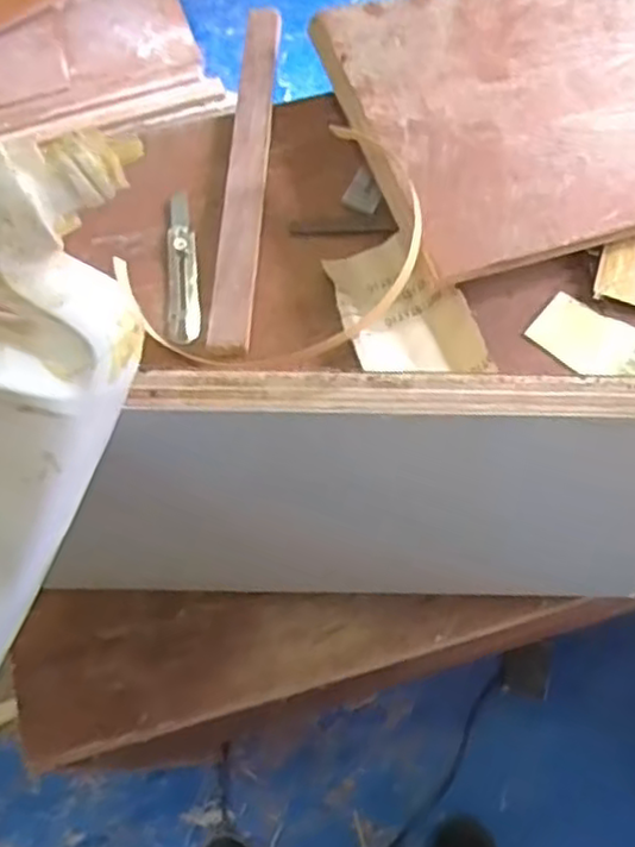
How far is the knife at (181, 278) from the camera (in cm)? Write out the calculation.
Edge pixels: (184, 192), (183, 346)
Physical span parallel to the image plane ≈ 15.5 cm
Apparent span = √((184 − 183)² + (346 − 192)²) = 154 px
Focal length ≈ 790 px
Distance = focal length × physical span ÷ apparent span = 790 × 15.5 ÷ 154 = 79.5 cm
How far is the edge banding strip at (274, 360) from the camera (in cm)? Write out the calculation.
Edge pixels: (153, 340), (413, 182)
Physical span parallel to the image plane ≈ 29.2 cm
Apparent span = √((413 − 153)² + (340 − 182)²) = 304 px
Distance = focal length × physical span ÷ apparent span = 790 × 29.2 ÷ 304 = 75.9 cm
